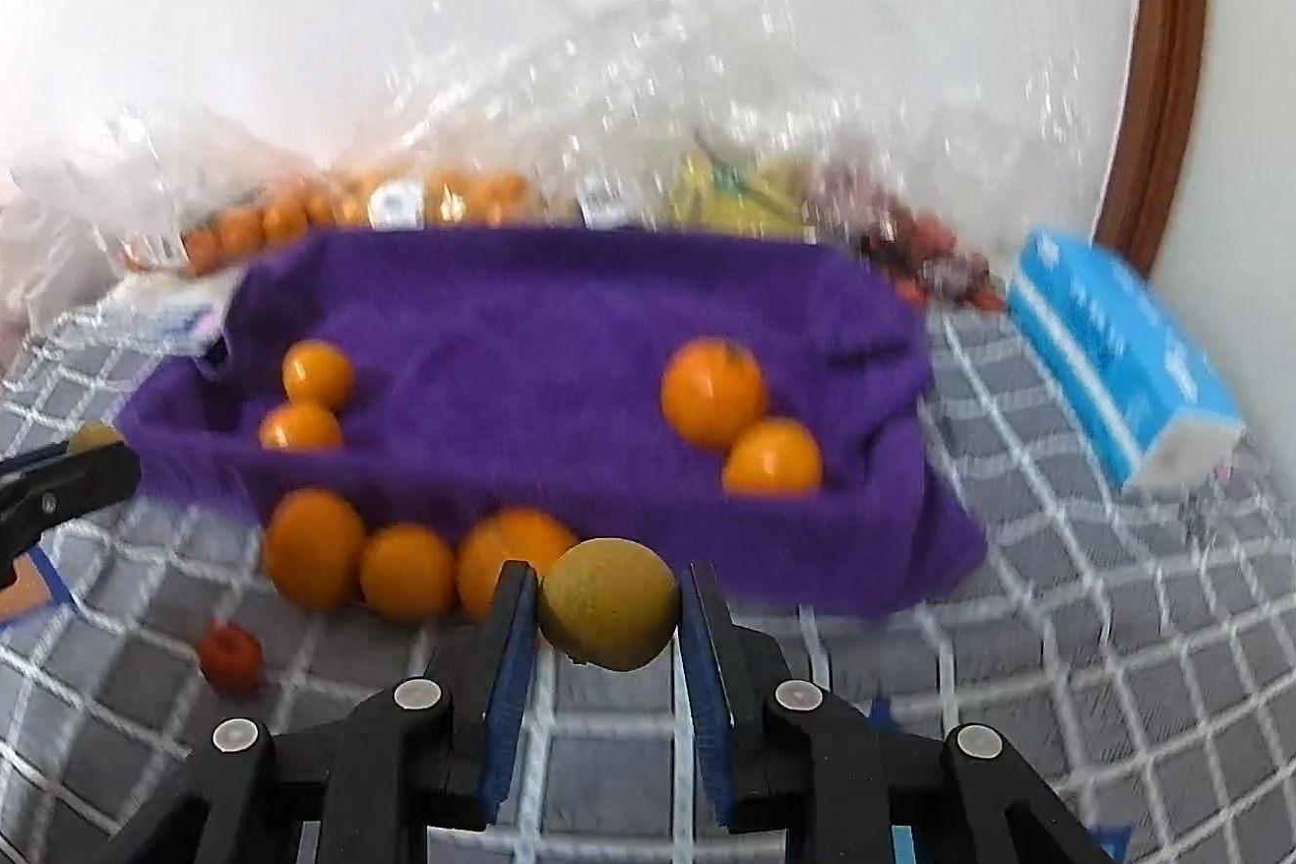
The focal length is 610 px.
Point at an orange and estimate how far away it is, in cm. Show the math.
Position in the image: (713, 385)
Edge pixels: (673, 427), (752, 355)
Size in pixels = √((752 - 673)² + (427 - 355)²) = 107 px
True size ≈ 4.2 cm
Depth = focal length × true size / size in pixels = 610 × 4.2 / 107 = 23.9 cm
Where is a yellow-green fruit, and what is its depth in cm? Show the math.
Position in the image: (609, 598)
Edge pixels: (594, 662), (625, 540)
Size in pixels = √((625 - 594)² + (662 - 540)²) = 126 px
True size ≈ 2.4 cm
Depth = focal length × true size / size in pixels = 610 × 2.4 / 126 = 11.6 cm
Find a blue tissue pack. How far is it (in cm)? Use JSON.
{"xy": [1052, 300], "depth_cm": 27.0}
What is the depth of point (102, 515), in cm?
21.3
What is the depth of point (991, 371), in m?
0.281
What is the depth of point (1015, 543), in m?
0.201
